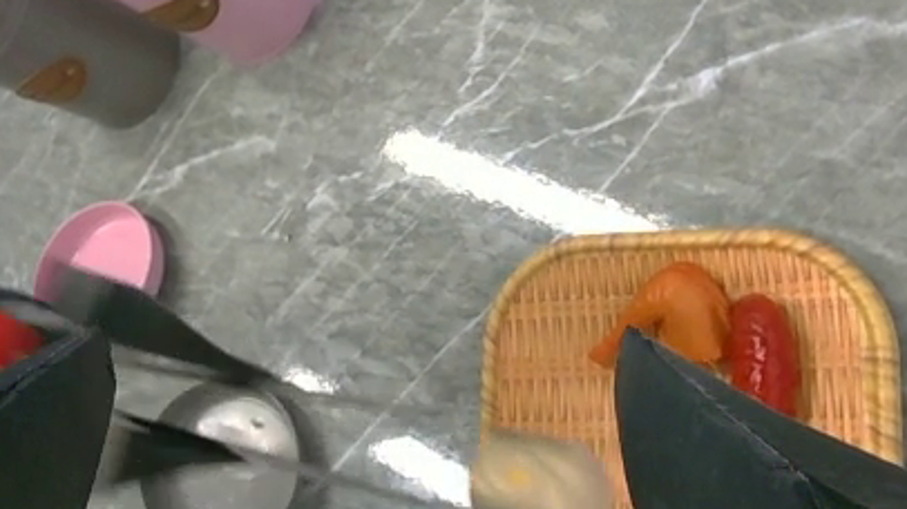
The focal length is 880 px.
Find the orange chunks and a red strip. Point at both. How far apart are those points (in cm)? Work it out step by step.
Orange chunks: at (675, 311), depth ~ 42.7 cm
Red strip: at (758, 344), depth ~ 40.4 cm
Offset across the image ~ 3.4 cm
Depth offset = 42.7 - 40.4 = 2.3 cm
Distance = sqrt(offset across the image**2 + depth offset**2) = sqrt(3.4**2 + 2.3**2) = 4.1 cm
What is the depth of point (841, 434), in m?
0.40
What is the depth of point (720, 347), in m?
0.42
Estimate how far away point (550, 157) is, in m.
0.51
